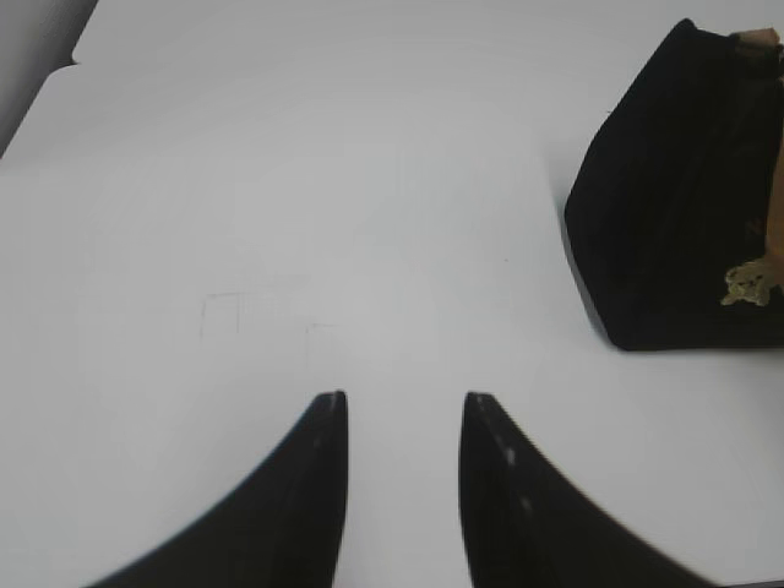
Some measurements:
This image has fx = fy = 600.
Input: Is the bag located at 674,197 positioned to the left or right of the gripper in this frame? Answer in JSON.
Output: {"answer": "right"}
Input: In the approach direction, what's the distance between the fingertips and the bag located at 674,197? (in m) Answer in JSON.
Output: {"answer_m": 0.176}
